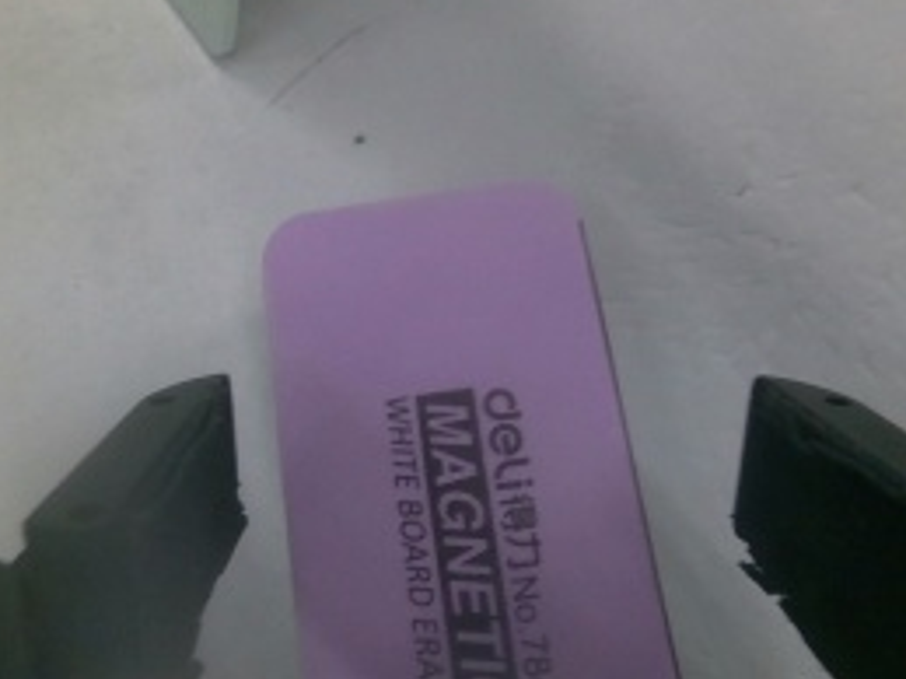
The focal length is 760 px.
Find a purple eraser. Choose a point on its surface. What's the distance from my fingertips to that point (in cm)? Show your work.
Where the fingertips would meet: pixel (478, 418), depth ≈ 11.2 cm
Purple eraser: pixel (487, 666), depth ≈ 10.2 cm
Ahead = object depth − fingertip depth = 10.2 − 11.2 = -1.0 cm
Right of the fingertips ≈ 0.0 cm
Down from the fingertips ≈ 3.3 cm
Total distance = √(ahead² + right² + down²) = √((-1.0)² + 0.0² + 3.3²) = 3.4 cm
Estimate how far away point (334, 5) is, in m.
0.164
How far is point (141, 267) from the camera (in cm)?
14.9
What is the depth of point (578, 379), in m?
0.111
